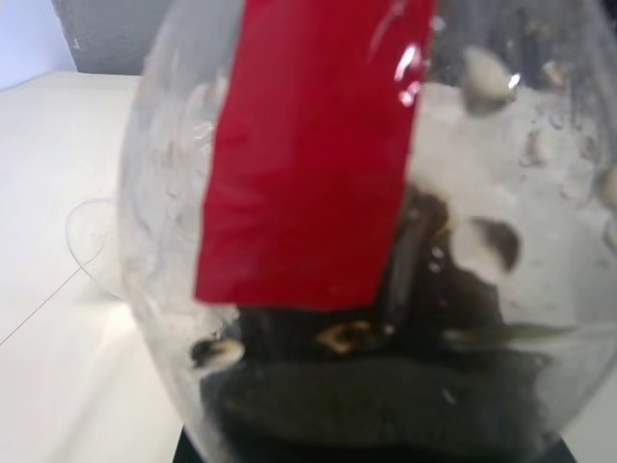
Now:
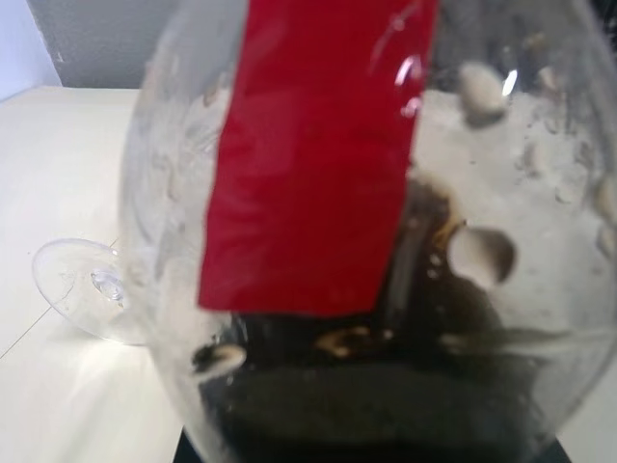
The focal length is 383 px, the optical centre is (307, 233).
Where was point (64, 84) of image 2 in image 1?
[79, 70]
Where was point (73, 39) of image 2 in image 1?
[90, 25]
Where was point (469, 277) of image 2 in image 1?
moved
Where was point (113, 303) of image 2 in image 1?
hidden
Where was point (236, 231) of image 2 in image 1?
moved
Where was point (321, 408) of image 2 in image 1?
on the gripper
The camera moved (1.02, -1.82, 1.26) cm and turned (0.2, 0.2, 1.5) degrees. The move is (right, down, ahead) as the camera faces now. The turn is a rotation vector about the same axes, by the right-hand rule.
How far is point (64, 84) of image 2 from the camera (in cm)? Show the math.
In image 1: (79, 70)
Lens distortion: small
Corrected for the turn = (79, 70) rotated by (-0.2, -0.2, -1.5) degrees = (73, 77)
Parallax in x = 73 - 64 = 9 px, too small to triangulate
Depth by eye ≈ 68.5 cm
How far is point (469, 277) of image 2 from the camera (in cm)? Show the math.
In image 1: it moved, so can't triangulate
Depth by eye ≈ 11.8 cm
